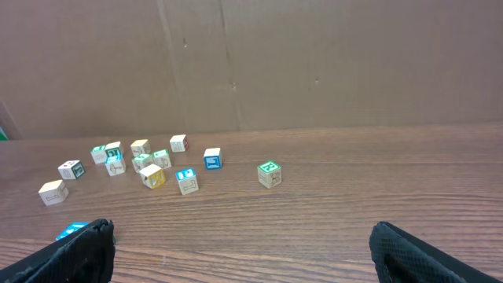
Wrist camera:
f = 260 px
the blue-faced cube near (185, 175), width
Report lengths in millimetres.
About 31 millimetres

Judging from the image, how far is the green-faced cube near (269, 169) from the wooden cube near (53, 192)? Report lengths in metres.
About 0.386 metres

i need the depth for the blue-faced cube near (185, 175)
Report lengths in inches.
About 17.1 inches

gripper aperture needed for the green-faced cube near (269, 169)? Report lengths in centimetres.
About 3.5 centimetres

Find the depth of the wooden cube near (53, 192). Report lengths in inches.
About 17.6 inches

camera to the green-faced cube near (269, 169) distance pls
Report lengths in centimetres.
About 42.0 centimetres

